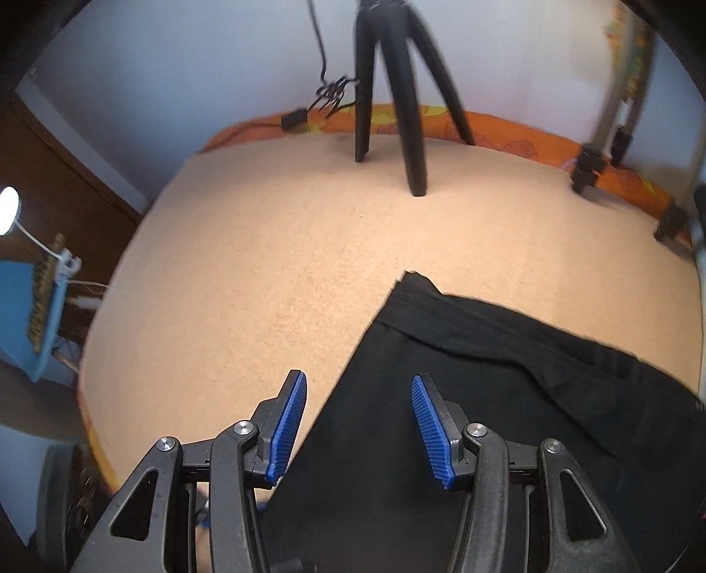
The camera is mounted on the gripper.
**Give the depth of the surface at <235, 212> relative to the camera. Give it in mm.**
271 mm

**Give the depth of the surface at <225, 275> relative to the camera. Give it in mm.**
236 mm

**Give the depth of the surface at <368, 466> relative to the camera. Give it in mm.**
136 mm

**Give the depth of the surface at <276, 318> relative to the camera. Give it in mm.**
200 mm

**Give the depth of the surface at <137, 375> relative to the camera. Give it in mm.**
230 mm

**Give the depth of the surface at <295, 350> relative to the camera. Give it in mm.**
186 mm

